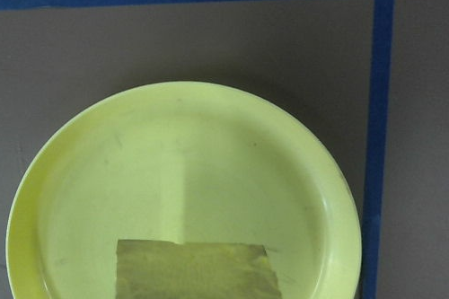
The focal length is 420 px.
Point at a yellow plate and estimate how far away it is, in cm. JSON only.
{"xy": [182, 161], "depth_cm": 22.4}
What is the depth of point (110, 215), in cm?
23.1
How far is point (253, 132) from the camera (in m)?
0.217
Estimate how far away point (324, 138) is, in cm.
22.3
